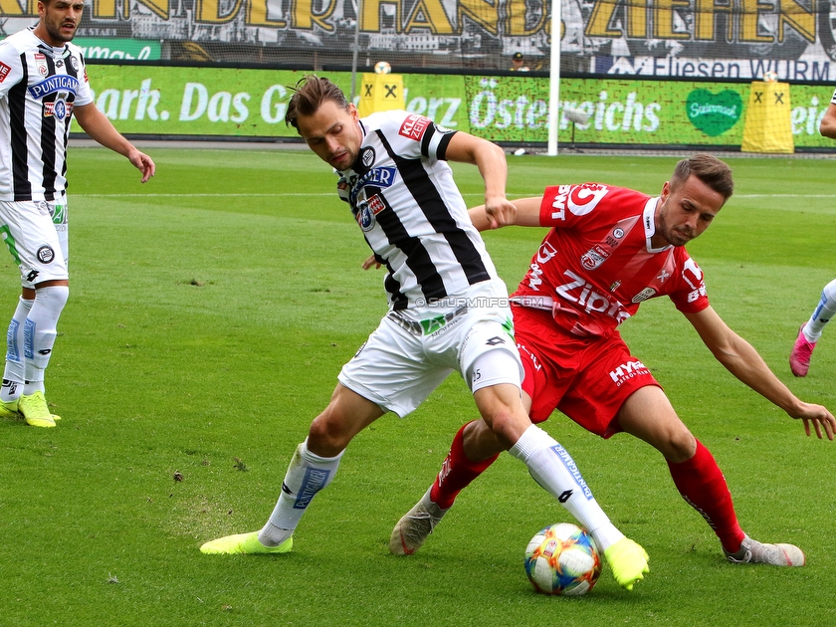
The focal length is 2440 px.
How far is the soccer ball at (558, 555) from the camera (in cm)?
809.4
